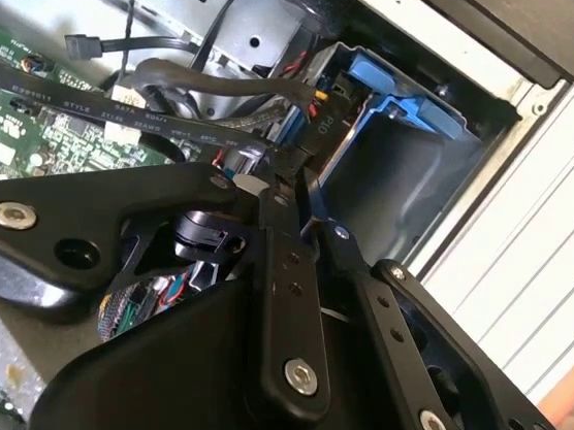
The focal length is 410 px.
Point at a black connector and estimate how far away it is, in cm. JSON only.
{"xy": [83, 46], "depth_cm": 23.7}
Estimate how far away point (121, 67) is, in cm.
25.9
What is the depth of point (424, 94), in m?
0.15
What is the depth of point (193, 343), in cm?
6.9
